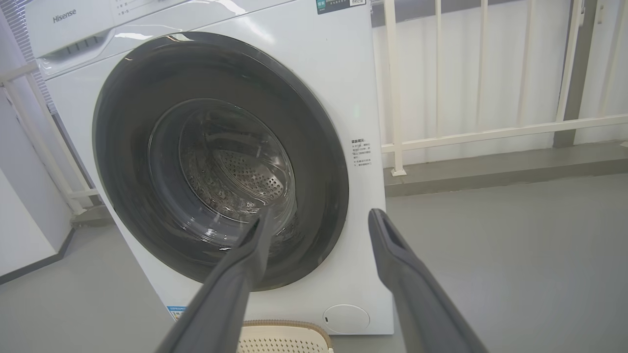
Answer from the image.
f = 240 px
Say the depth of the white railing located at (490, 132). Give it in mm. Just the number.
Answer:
1183
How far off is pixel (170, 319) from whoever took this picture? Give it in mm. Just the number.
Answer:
766
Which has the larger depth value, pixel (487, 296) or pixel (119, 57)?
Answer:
pixel (487, 296)
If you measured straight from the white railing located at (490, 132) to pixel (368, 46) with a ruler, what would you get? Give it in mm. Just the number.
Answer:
1180
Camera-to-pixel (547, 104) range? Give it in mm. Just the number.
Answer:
1118
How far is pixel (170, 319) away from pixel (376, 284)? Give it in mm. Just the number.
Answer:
680
